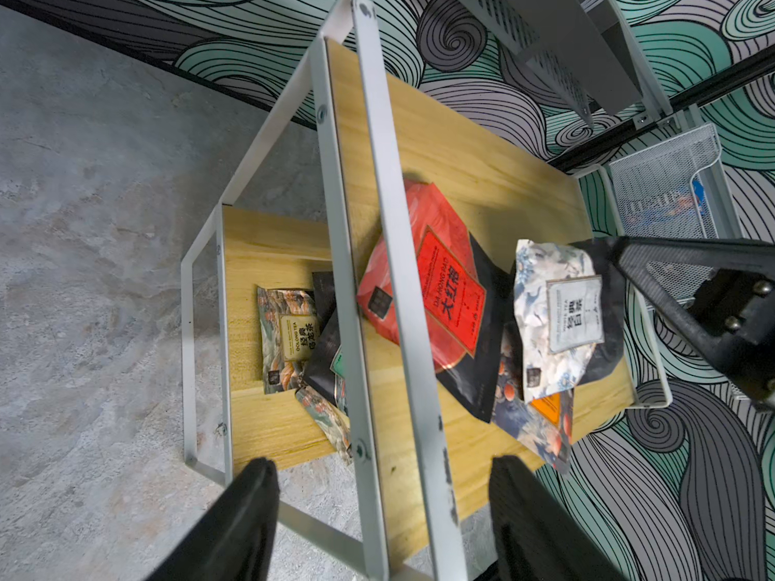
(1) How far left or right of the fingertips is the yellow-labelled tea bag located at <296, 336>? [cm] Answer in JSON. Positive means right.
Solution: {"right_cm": -7.3}
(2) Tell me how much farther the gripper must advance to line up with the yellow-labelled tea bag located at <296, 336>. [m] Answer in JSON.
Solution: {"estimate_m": 0.176}
